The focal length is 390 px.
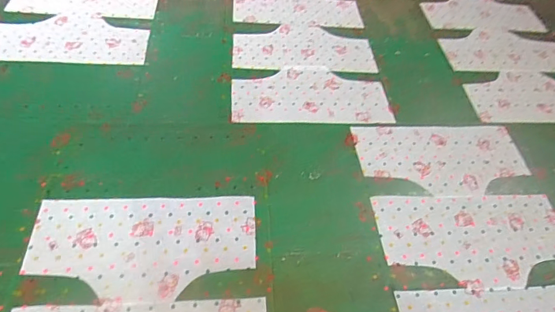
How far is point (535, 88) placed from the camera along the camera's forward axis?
2.985 ft

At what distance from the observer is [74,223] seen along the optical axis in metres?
0.59

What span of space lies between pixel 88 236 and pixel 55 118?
26.4cm

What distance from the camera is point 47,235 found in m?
0.58

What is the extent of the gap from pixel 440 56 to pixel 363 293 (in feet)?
2.12

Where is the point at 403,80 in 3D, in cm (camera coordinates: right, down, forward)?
(29.2, -17.4, 90.0)

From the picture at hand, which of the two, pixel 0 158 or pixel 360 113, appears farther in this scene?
pixel 360 113

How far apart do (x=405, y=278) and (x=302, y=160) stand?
0.26 metres

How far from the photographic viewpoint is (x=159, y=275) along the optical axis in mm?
555

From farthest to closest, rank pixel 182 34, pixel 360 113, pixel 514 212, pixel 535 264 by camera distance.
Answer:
pixel 182 34
pixel 360 113
pixel 514 212
pixel 535 264

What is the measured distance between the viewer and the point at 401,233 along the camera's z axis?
0.64m

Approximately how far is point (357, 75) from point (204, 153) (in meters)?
0.40

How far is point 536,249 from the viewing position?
0.64m

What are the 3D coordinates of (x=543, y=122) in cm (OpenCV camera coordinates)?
(56.0, -7.1, 82.0)

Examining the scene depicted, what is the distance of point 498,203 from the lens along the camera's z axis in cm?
69.7

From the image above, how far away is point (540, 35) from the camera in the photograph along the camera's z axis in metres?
1.03

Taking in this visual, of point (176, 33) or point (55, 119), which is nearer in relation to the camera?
point (55, 119)

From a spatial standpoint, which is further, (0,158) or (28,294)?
(0,158)

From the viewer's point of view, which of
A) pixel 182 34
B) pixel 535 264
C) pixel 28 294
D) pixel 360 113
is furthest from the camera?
pixel 182 34

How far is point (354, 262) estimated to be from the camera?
1.969 ft

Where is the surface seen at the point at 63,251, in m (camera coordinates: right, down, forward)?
(-0.310, 0.138, 0.566)

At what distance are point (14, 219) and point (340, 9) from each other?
87.8 cm

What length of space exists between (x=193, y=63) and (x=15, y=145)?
1.229 ft
